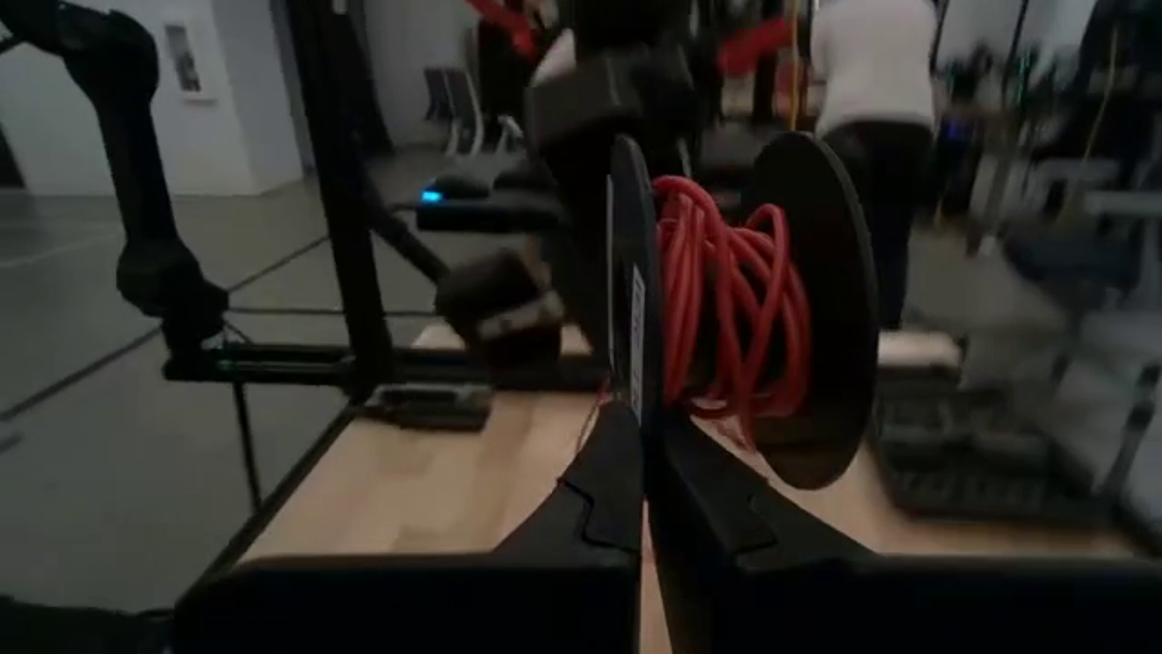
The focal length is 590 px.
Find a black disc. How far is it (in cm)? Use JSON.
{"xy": [808, 444], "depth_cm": 12.2}
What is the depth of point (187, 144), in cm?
453.3
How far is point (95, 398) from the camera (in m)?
2.14
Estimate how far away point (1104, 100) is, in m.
3.11
